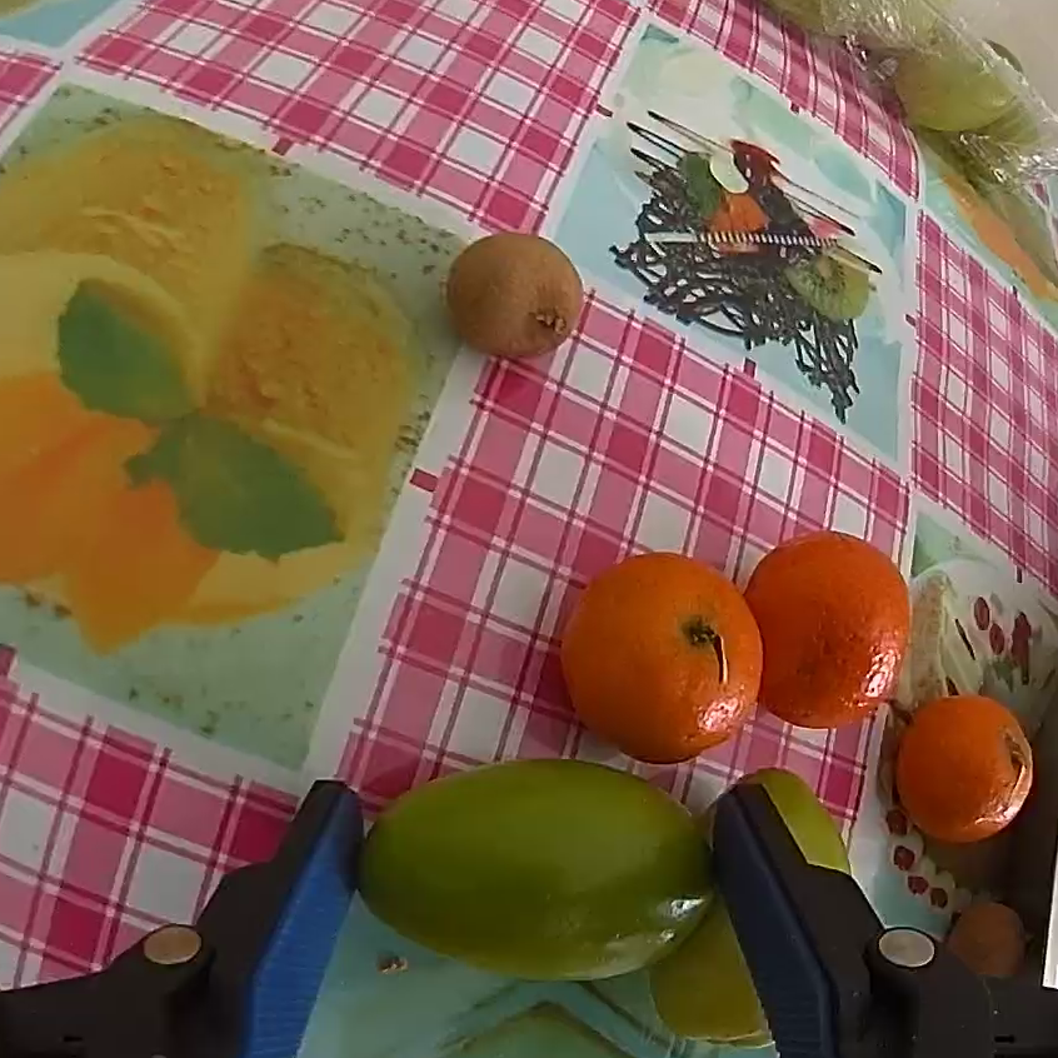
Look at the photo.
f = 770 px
Question: is the mandarin at pixel (658,653) over 70 millimeters wide
Yes or no?
Answer: no

Question: Ranking the green mango at pixel (540,868) and the mandarin at pixel (658,653) by distance from the camera, which comes out farther?
Answer: From the camera's viewpoint, the farther of the green mango at pixel (540,868) and the mandarin at pixel (658,653) is the mandarin.

